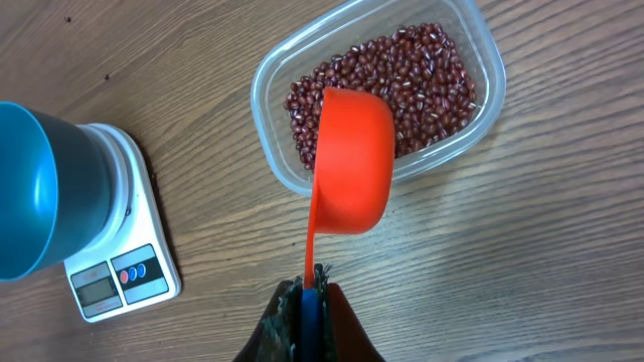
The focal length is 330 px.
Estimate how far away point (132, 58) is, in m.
0.387
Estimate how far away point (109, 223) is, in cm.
34.0
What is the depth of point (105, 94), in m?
0.403
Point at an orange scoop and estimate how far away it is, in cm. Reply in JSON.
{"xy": [354, 155], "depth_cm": 11.5}
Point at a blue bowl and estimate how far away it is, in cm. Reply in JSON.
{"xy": [63, 187], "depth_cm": 27.6}
